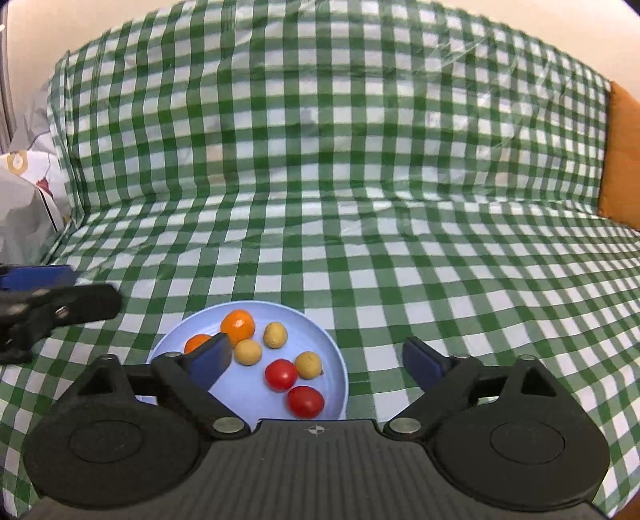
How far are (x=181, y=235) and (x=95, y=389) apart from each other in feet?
1.49

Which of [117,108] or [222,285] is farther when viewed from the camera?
[117,108]

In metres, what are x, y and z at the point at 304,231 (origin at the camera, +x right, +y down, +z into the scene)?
(-0.021, -0.059, 0.475)

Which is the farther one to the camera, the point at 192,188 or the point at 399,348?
the point at 192,188

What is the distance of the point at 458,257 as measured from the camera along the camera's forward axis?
43.2 cm

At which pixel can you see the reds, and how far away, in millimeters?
[281,374], 264 millimeters

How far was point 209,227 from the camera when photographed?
493mm

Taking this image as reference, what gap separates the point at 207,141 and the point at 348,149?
278 mm

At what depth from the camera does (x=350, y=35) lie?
44.1 cm

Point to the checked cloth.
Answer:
(360, 200)

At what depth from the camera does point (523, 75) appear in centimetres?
46.1

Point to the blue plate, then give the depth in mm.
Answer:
(338, 362), 276 mm

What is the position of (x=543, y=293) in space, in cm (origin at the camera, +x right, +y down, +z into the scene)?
(35.6, 4.0, 37.2)

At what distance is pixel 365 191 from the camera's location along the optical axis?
0.57 meters

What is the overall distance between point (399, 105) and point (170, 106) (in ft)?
1.46

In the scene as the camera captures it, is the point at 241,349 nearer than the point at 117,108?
Yes

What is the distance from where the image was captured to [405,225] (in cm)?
49.1

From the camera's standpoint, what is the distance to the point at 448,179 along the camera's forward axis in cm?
57.6

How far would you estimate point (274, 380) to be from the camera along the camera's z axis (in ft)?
0.86

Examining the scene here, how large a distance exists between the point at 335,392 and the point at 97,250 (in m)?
0.48
